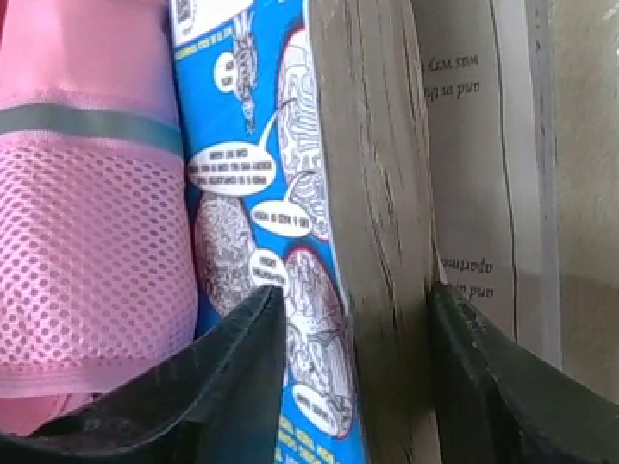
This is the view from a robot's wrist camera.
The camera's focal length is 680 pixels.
1. Depth estimate for the white printed page at (x=485, y=52), please. Report lengths in cm. Digits only.
16.3
2. Depth estimate for the blue comic cover at (x=290, y=107), please. Report lengths in cm. Digits only.
14.9
3. Depth estimate for point (x=335, y=332), please. Report lengths in cm. Digits only.
14.0
4. Depth estimate for point (x=147, y=399), please. Report lengths in cm. Digits only.
8.5
